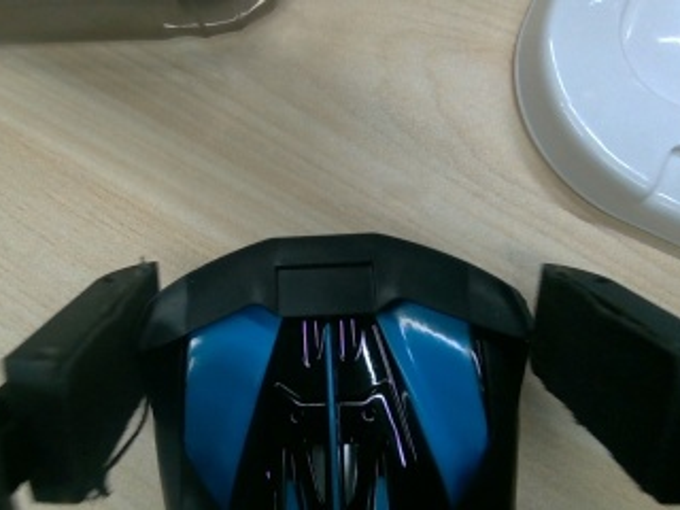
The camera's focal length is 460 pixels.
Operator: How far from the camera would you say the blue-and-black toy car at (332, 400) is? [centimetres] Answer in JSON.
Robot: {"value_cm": 7}
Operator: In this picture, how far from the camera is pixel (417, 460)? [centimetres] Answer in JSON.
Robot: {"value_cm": 7}
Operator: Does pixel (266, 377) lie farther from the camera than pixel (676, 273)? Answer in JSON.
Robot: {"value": false}
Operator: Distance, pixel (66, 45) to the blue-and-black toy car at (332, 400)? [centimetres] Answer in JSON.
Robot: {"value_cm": 12}
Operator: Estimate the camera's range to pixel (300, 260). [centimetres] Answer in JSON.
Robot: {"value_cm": 7}
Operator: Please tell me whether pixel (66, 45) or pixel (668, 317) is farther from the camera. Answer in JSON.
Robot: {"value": "pixel (66, 45)"}
